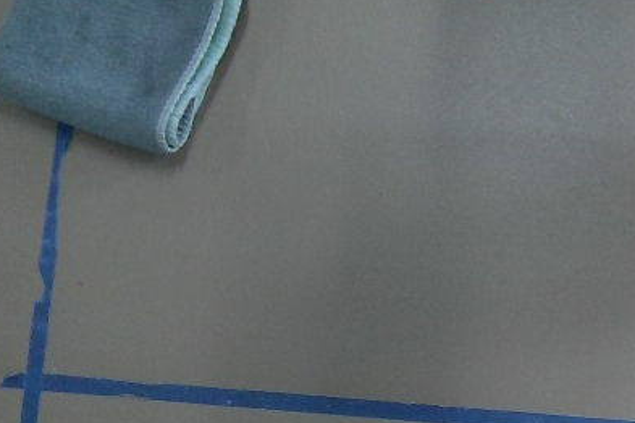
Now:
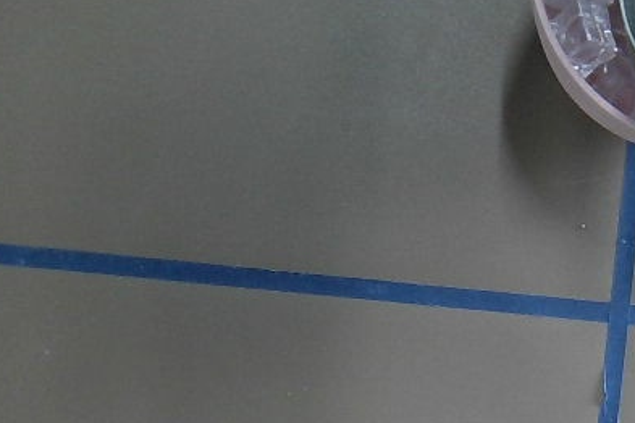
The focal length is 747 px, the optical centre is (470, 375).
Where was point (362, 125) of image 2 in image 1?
[518, 276]
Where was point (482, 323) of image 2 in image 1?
out of view
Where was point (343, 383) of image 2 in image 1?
out of view
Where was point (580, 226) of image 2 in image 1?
out of view
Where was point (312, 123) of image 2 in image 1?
[474, 276]
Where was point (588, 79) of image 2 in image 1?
out of view
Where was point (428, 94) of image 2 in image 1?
[577, 247]
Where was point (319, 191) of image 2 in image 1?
[480, 335]
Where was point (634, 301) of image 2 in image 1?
out of view
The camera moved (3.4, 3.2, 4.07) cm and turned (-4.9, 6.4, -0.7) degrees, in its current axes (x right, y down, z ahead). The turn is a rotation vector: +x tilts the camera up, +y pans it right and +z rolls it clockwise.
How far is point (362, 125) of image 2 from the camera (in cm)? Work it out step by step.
Same point in image 1: (518, 276)
Lens distortion: small
Corrected for the turn = (518, 276) rotated by (4.9, -6.4, 0.7) degrees = (436, 210)
Shift in y = 210 − 125 = 85 px
Pixels from centre = 210 − 375 = -165 px
Depth = (focal length × move down − pixels from centre × move ahead) / shift = (747 × 3.2 − (-165) × 4.07) / 85 = (2390.4 − (-671.55)) / 85 = 3061.95 / 85 = 36.0 cm
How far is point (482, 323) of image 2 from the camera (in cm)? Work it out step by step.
Same point in image 1: out of view, so can't triangulate
Estimated depth ≈ 36.7 cm
